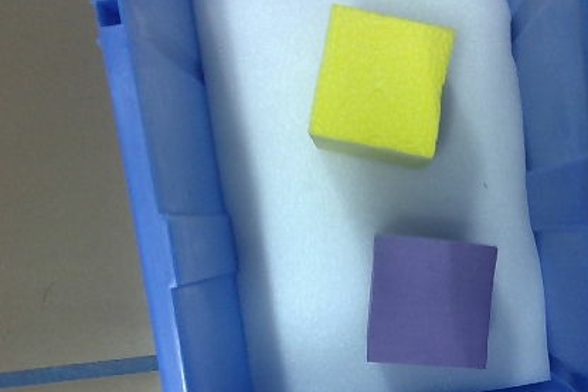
Quick one: depth of the yellow block @ <382, 80> in cm? -> 30.6 cm.
How wide is the yellow block @ <382, 80>, so I know how far to open the claw in cm? -> 5.7 cm.
